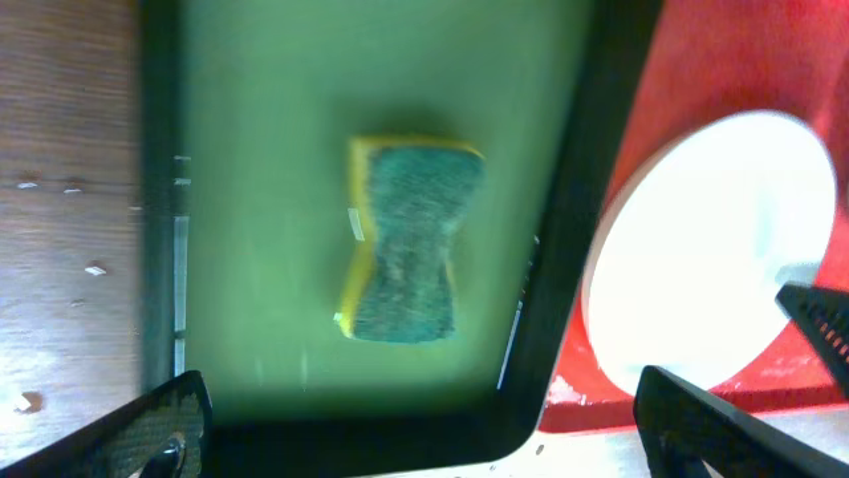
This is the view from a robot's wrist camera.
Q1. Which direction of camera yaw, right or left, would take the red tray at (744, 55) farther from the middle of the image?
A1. left

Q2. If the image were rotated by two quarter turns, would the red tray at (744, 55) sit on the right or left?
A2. left

